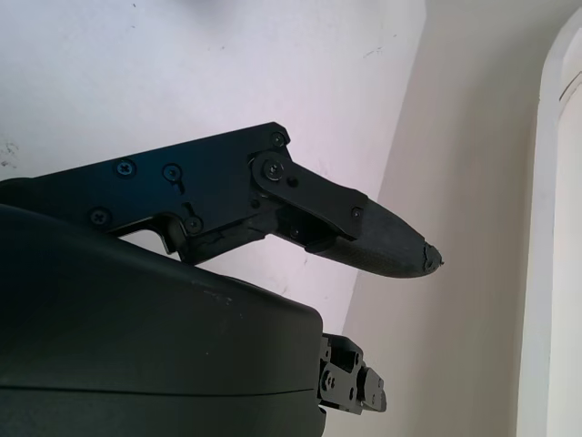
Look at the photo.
Prompt: What's the z-distance of point (189, 186) from the camera?
a: 0.076m b: 0.049m
Response: a

Prompt: Estimate the camera's range to point (101, 15).
a: 0.296m b: 0.733m c: 0.466m d: 0.188m
Response: d

Prompt: Quick one: point (134, 176) or point (38, 124), which is farther out from the camera?
a: point (38, 124) b: point (134, 176)
Response: a

Prompt: Depth order question: does point (301, 60) come after point (154, 133) going away from the camera?
a: No b: Yes
Response: b

Prompt: Camera-to-point (476, 372) range?
a: 0.539m b: 0.260m c: 0.374m
Response: c

Prompt: What's the spatial distance between point (154, 133) and point (189, 186)?
a: 0.161m b: 0.087m
Response: a

Prompt: dist point (134, 176) to point (38, 124)?
a: 0.440m b: 0.073m c: 0.133m d: 0.242m
Response: c

